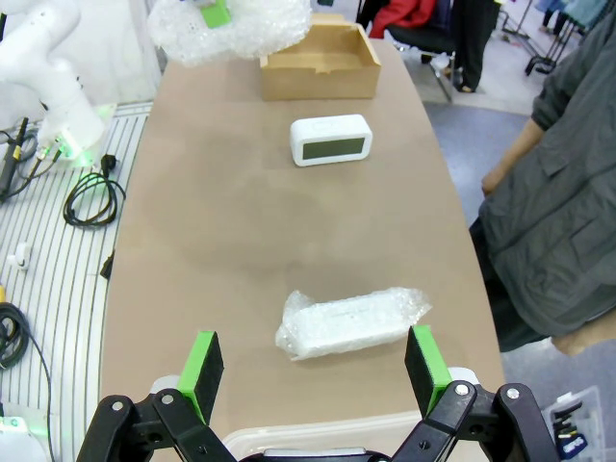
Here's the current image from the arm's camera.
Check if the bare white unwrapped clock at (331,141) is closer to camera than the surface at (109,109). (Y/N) Y
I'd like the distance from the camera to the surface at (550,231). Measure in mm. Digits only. 499
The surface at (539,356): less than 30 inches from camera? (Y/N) N
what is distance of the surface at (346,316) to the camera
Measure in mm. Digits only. 410
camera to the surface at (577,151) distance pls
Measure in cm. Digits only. 42.8
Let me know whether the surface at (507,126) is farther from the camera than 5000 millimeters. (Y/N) N
